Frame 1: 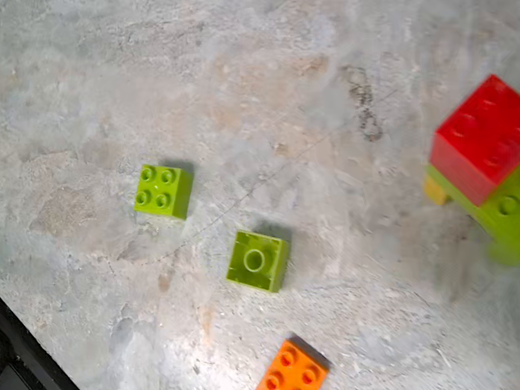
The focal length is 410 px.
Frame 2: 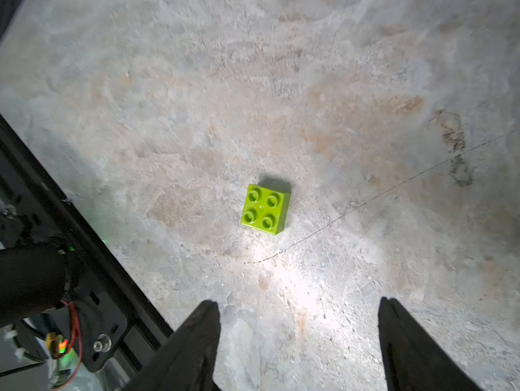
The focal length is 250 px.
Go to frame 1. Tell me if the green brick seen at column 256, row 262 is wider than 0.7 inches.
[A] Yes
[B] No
A

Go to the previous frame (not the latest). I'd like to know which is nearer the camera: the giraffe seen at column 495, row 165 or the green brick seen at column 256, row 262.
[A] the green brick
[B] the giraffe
B

